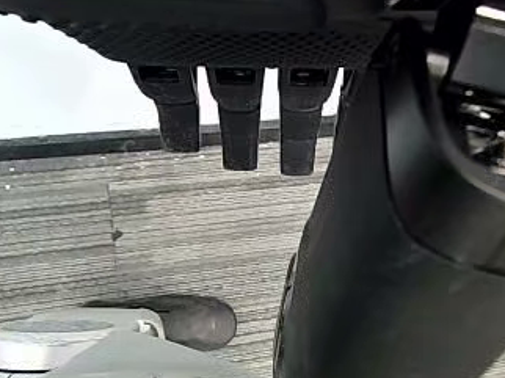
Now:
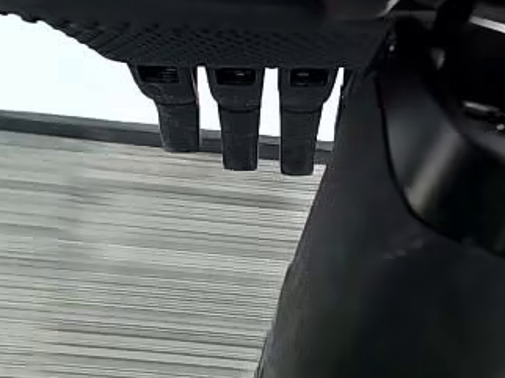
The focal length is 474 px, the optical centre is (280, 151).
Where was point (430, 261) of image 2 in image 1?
on the gripper
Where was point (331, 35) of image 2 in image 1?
on the gripper
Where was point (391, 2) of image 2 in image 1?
on the gripper
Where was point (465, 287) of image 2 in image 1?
on the gripper
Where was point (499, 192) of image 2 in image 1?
on the gripper
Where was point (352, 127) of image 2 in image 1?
on the gripper
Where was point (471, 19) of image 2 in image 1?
on the gripper
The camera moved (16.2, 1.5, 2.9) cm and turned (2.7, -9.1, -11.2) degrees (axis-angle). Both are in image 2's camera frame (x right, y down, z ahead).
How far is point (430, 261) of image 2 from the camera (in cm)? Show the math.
Same point in image 1: it moves with the camera, so can't triangulate
Depth by eye: about 6.2 cm
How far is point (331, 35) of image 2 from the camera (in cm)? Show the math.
Same point in image 1: it moves with the camera, so can't triangulate
Depth by eye: about 7.1 cm
